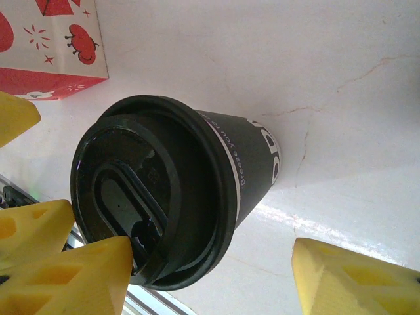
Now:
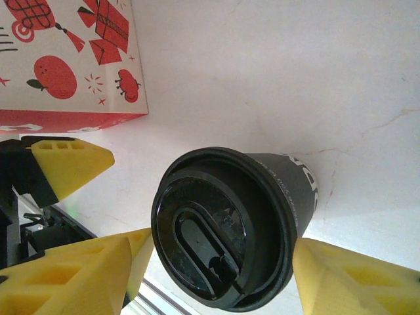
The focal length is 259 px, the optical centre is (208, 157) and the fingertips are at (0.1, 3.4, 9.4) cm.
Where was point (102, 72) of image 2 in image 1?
[47, 25]
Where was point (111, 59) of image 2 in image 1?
[60, 11]
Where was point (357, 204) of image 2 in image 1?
[332, 168]
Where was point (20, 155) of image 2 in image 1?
out of view
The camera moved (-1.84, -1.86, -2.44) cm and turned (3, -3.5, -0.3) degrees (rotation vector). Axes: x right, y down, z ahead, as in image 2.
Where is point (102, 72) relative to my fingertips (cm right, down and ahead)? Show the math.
In image 1: (47, 25)
Lens distortion: small
With the camera's turn undone = (47, 25) rotated by (-3, 3.5, 0.3) degrees = (72, 45)
Shift in x = 72 − 102 = -30 px
Pixels from centre = 72 − 208 = -136 px
Depth = (focal length × move right − pixels from centre × move ahead) ÷ shift = (259 × (-1.84) − (-136) × (-2.44)) ÷ (-30) = (-476.56 − 331.84) ÷ (-30) = -808.4 ÷ (-30) = 26.9 cm
Right of the camera ≈ -11.2 cm
Down from the camera ≈ -9.0 cm
From the fingertips = (right, down, depth) − fingertips = (-11.2, -9.0, 26.9) − (0.1, 3.4, 9.4) = (-11.3, -12.4, 17.5) cm
Between the fingers? no
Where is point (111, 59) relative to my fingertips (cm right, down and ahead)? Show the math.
In image 1: (60, 11)
Lens distortion: small
With the camera's turn undone = (60, 11) rotated by (-3, 3.5, 0.3) degrees = (85, 32)
Shift in y = 32 − 59 = -27 px
Pixels from centre = 32 − 157 = -125 px
Depth = (focal length × move down − pixels from centre × move ahead) ÷ shift = (259 × (-1.86) − (-125) × (-2.44)) ÷ (-27) = (-481.74 − 305) ÷ (-27) = -786.74 ÷ (-27) = 29.1 cm
Right of the camera = (x − centre x) × depth ÷ focal length = (111 − 208) × 29.1 ÷ 259 = -10.9 cm
Down from the camera = (y − centre y) × depth ÷ focal length = (59 − 157) × 29.1 ÷ 259 = -11.0 cm
From the fingertips = (right, down, depth) − fingertips = (-10.9, -11.0, 29.1) − (0.1, 3.4, 9.4) = (-11.0, -14.4, 19.7) cm
Between the fingers? no
